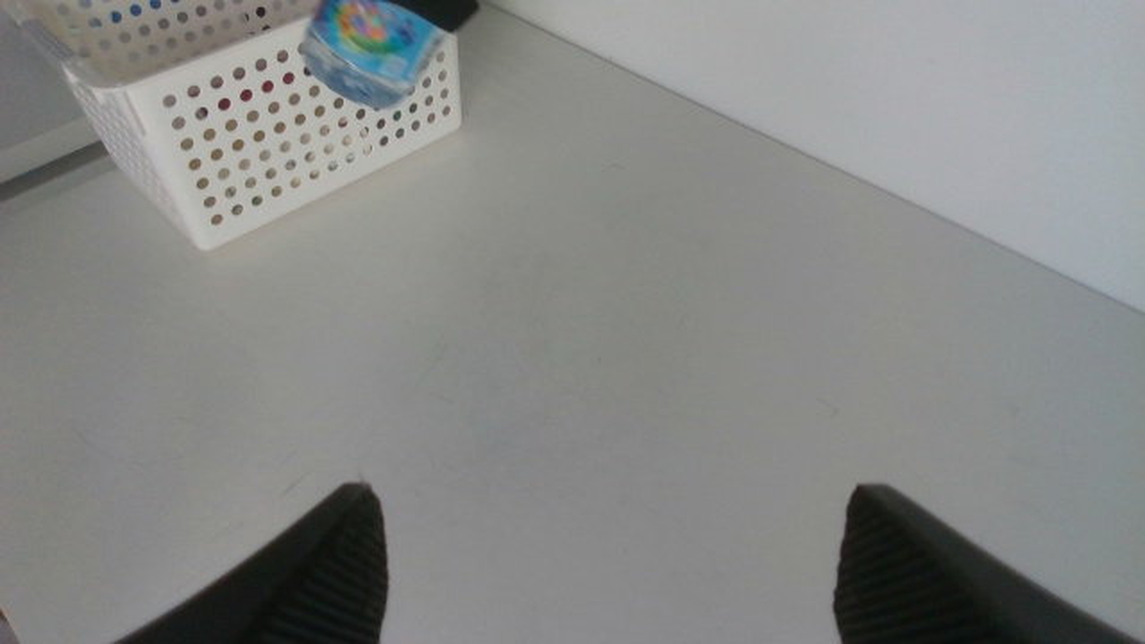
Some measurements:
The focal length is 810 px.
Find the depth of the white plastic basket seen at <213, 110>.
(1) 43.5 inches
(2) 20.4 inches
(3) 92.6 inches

(2) 20.4 inches

